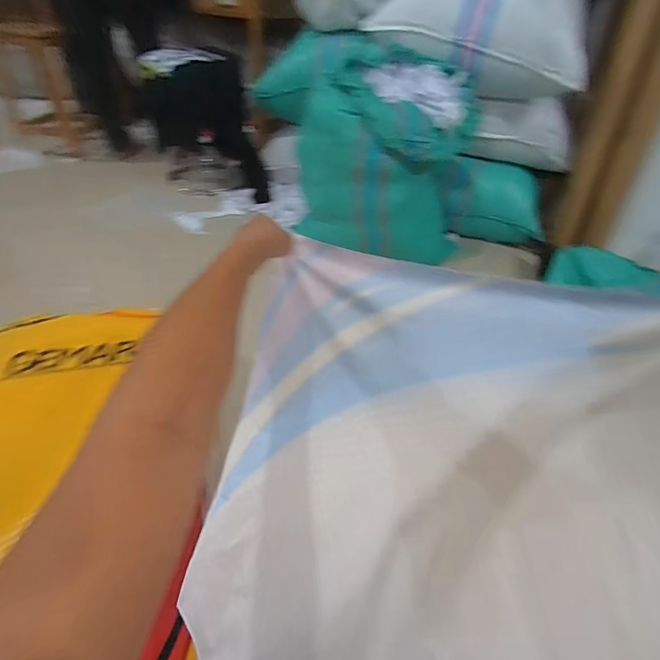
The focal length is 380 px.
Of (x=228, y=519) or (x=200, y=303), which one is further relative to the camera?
(x=228, y=519)

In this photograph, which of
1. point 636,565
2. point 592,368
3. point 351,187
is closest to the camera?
point 636,565

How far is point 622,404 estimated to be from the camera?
19.20 inches

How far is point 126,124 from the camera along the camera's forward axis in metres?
2.231

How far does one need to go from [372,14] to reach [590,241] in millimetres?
1178

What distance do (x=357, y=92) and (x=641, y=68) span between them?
0.973 metres

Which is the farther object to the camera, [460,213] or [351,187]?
[460,213]

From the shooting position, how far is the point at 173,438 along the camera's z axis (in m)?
0.216

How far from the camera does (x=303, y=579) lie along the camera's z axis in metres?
0.465

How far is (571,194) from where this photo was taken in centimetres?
149.3

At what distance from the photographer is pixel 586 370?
51.1 centimetres

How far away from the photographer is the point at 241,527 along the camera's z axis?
48.5 cm

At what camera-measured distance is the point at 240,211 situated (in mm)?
1586

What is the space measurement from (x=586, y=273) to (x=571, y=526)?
1.006 meters

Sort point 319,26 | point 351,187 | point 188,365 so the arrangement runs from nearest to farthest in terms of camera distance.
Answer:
point 188,365
point 351,187
point 319,26

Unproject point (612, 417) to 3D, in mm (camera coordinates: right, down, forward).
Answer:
(363, 112, 492)

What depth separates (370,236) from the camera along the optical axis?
128.9cm

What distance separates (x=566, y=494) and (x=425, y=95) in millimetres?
1182

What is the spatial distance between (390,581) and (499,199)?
1.391m

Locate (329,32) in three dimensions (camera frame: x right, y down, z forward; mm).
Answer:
(-4, -1135, 1461)

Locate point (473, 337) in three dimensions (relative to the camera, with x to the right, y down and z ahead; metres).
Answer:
(0.204, 0.011, 0.544)

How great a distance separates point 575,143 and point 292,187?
3.673 feet

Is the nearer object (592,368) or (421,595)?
(421,595)
